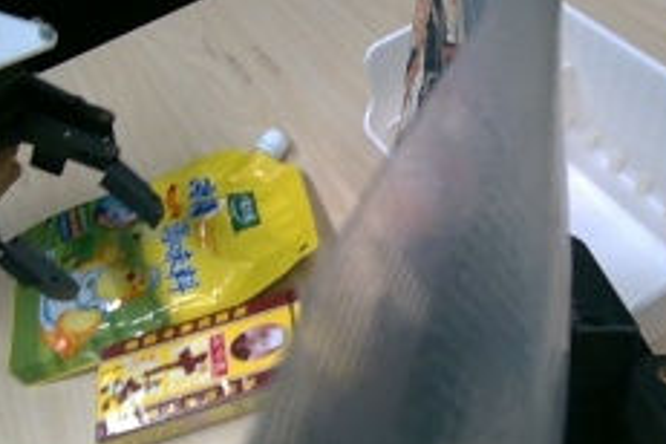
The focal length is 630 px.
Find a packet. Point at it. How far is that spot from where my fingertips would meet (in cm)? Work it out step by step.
Where the fingertips would meet: pixel (470, 264), depth ≈ 11.2 cm
Packet: pixel (162, 275), depth ≈ 39.1 cm
Ahead = object depth - fingertip depth = 39.1 - 11.2 = 27.9 cm
Right of the fingertips ≈ -17.0 cm
Down from the fingertips ≈ 2.3 cm
Straight-line distance = √(ahead² + right² + down²) = √(27.9² + (-17.0)² + 2.3²) = 32.8 cm
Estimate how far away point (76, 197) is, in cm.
47.8
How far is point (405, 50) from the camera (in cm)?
40.1
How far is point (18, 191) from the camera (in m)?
0.492
